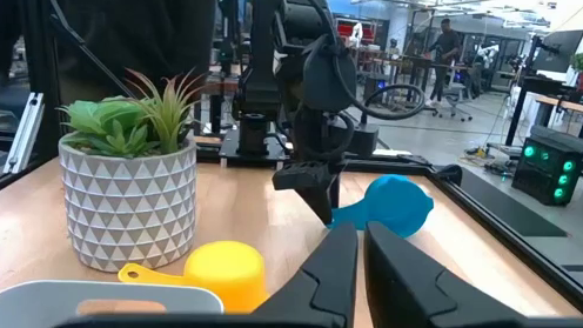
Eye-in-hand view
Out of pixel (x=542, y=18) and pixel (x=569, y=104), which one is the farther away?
pixel (x=542, y=18)
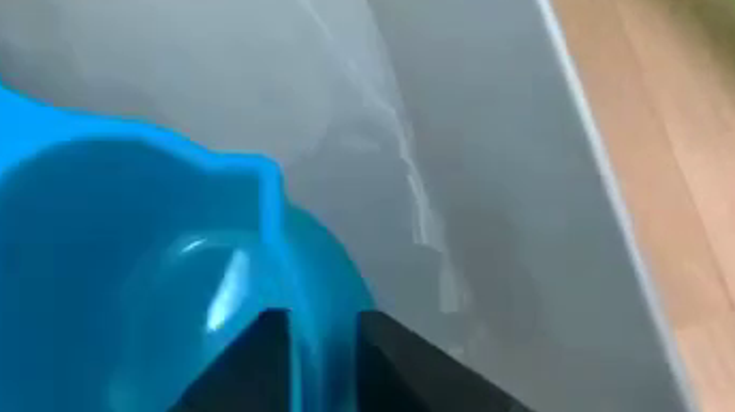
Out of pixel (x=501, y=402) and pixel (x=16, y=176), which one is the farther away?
pixel (x=16, y=176)
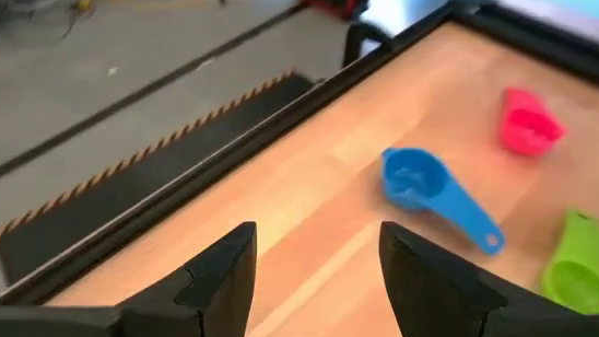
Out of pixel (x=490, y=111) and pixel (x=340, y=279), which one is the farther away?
pixel (x=490, y=111)
